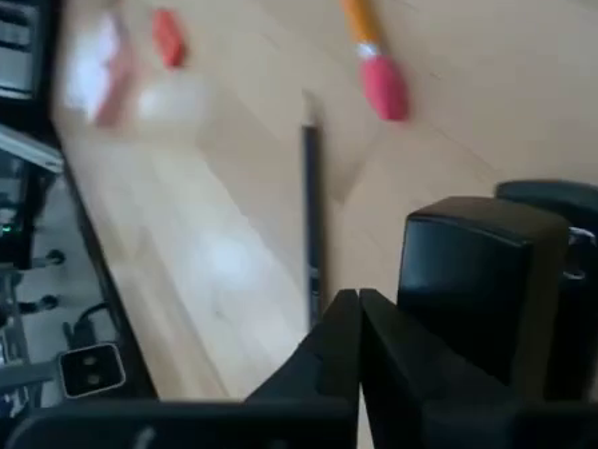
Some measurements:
- Is the surface at 40,142 more than 80 centimeters from where the picture was taken? Yes or no?
- no
- Which of these is closer to the viewer: the surface at 582,191 or the surface at 119,48?
- the surface at 582,191
- From where this photo was taken, how far away is the surface at 2,243? Round it.
- approximately 71 centimeters
- the surface at 461,424 further than 3 centimeters from cam
Yes or no?
- yes
- Where along the depth axis is the surface at 303,28, counting from the camera? Round it.
- approximately 20 centimeters
- The surface at 238,111 is how far from the camera? Round it.
- approximately 25 centimeters
